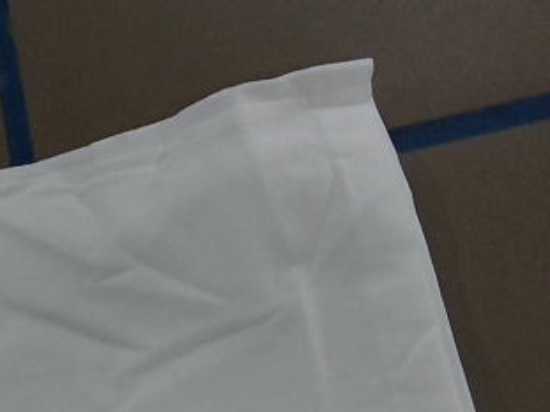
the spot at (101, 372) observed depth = 11.4 in
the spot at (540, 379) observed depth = 11.1 in
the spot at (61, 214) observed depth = 11.9 in
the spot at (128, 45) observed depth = 12.7 in
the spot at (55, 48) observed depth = 12.8 in
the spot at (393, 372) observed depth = 11.1 in
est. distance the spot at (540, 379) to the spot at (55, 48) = 8.6 in
